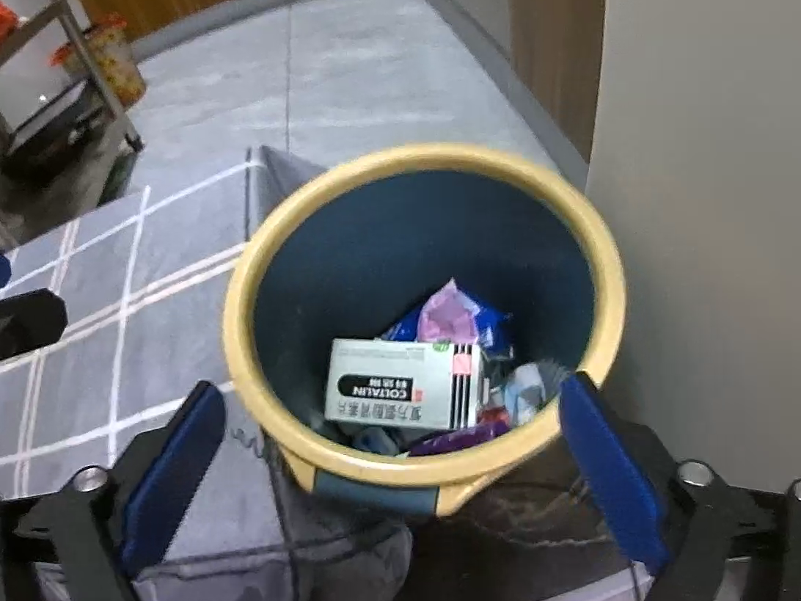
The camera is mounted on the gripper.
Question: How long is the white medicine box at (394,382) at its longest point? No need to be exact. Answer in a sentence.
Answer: A ruler laid along the white medicine box at (394,382) would read about 13 centimeters.

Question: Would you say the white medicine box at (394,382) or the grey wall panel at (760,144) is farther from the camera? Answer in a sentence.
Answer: Comparing the white medicine box at (394,382) with the grey wall panel at (760,144), the object at greater depth is the white medicine box.

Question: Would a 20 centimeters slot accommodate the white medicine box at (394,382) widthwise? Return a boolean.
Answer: true

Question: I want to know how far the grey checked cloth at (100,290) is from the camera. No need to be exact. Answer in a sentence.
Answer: The estimated depth of the grey checked cloth at (100,290) from the camera is 38 centimeters.

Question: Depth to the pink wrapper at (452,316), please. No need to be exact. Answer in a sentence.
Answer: The estimated depth of the pink wrapper at (452,316) from the camera is 37 centimeters.

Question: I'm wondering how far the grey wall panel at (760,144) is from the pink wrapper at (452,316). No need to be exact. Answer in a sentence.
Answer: The segment joining the pink wrapper at (452,316) and the grey wall panel at (760,144) has a length of 28 centimeters.

